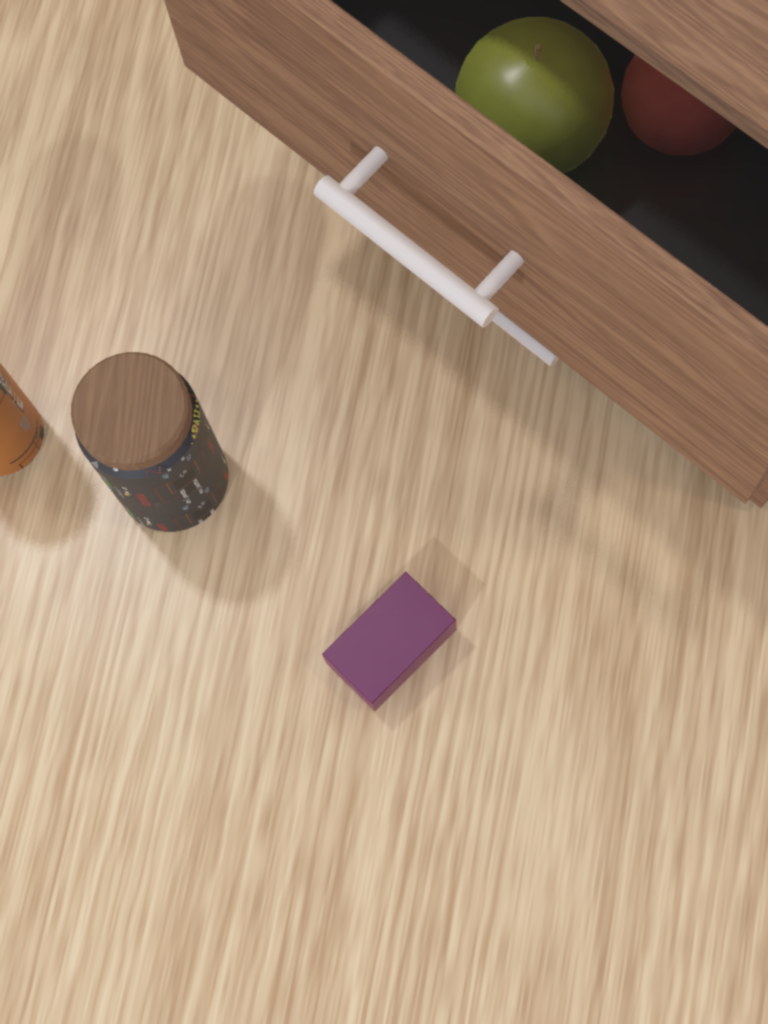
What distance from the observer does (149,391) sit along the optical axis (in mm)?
807

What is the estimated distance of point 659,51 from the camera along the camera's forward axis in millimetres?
619

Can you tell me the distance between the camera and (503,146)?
0.62 metres

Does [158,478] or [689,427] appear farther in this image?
[158,478]

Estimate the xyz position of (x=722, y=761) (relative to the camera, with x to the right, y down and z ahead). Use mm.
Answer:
(190, 140, 867)

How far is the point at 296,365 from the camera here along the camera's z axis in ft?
3.11

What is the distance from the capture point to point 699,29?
62.1cm

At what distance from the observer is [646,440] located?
922 mm

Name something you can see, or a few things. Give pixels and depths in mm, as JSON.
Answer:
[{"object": "jar", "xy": [150, 441], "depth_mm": 799}]

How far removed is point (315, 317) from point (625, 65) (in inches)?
10.05

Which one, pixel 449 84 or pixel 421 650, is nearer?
pixel 449 84

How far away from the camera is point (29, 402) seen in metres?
0.92

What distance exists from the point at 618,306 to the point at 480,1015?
40.6 centimetres

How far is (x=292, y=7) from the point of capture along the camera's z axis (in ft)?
2.14

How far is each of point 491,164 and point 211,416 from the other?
0.35 m

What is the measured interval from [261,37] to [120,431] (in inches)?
8.50

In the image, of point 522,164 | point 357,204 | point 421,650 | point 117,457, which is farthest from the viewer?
point 421,650

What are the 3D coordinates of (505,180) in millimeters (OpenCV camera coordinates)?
(50, -136, 635)
